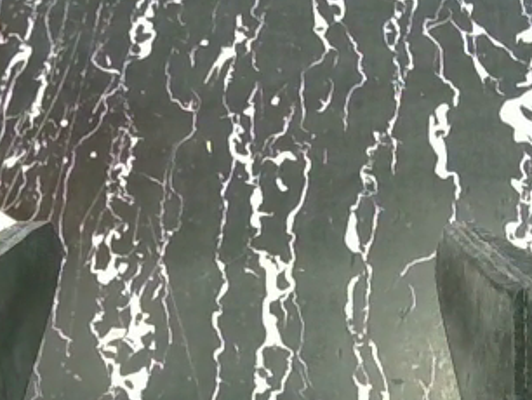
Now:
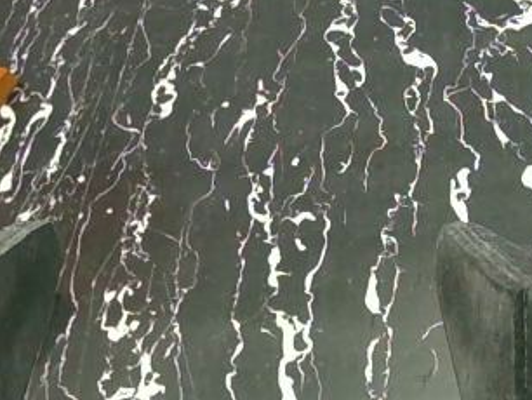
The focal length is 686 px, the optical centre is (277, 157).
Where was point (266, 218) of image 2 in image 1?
[248, 159]
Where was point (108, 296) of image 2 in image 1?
[96, 240]
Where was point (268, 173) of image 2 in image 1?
[249, 112]
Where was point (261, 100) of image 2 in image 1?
[240, 37]
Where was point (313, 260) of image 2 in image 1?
[294, 200]
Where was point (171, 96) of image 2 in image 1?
[149, 35]
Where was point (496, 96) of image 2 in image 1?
[476, 29]
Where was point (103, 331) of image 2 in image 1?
[93, 274]
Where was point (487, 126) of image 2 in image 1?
[467, 60]
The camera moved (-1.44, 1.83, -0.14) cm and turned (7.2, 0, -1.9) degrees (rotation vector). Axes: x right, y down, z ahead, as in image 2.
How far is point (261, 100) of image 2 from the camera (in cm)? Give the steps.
Match in image 1: (240, 37)
Lens distortion: small
Corrected for the turn = (240, 37) rotated by (-7.2, 0, 1.9) degrees = (243, 123)
Parallax in y = 123 - 100 = 23 px
Pixels from centre = 123 - 157 = -34 px
Depth = (focal length * move down - pixels from centre * move ahead) / parallax = (686 * 1.83 - (-34) * (-0.14)) / 23 = (1255.38 - 4.76) / 23 = 1250.62 / 23 = 54.4 cm
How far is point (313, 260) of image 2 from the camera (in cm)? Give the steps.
Match in image 1: (294, 200)
Lens distortion: small
Corrected for the turn = (294, 200) rotated by (-7.2, 0, 1.9) degrees = (291, 288)
Parallax in y = 288 - 260 = 28 px
Pixels from centre = 288 - 157 = 131 px
Depth = (focal length * move down - pixels from centre * move ahead) / parallax = (686 * 1.83 - 131 * (-0.14)) / 28 = (1255.38 - (-18.34)) / 28 = 1273.72 / 28 = 45.5 cm
